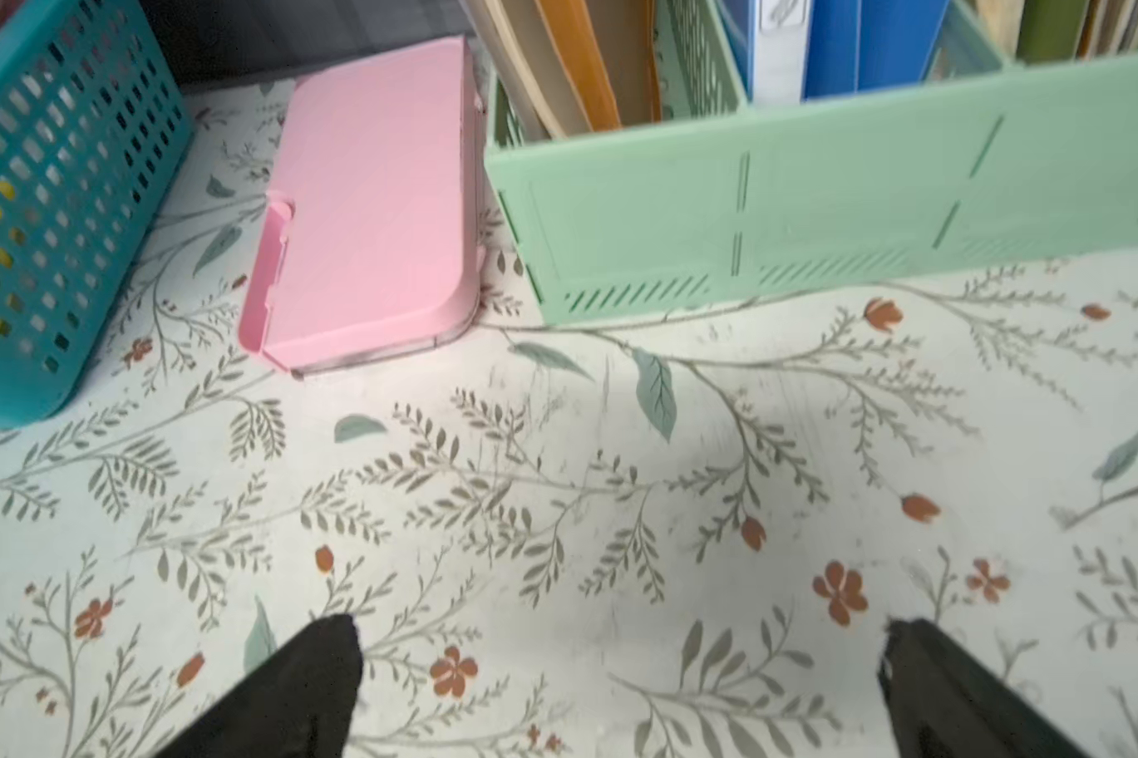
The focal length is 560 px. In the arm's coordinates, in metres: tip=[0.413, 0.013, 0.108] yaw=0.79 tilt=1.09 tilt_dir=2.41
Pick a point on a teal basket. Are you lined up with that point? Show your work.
Teal basket: at (4, 212)
Spot straight below the gripper: (660, 700)
Error right in the image ≈ -0.243 m
Error up in the image ≈ 0.141 m
Image right, in the arm's axes = (cos(yaw), sin(yaw)) = (cos(0.79), sin(0.79)) = (0.704, 0.710)
Image up, in the arm's axes = (-sin(yaw), cos(yaw)) = (-0.710, 0.704)
Move = error right * image right + error up * image up = -0.243 * (0.704, 0.710) + 0.141 * (-0.710, 0.704) = (-0.271, -0.073) m
Goal = tip + move = (0.413, 0.013) + (-0.271, -0.073) = (0.142, -0.060) m
Distance to move = sqrt((-0.271)^2 + (-0.073)^2) = 0.281 m
Lined up (within 0.02 m)? 0.281 >= 0.02, so no
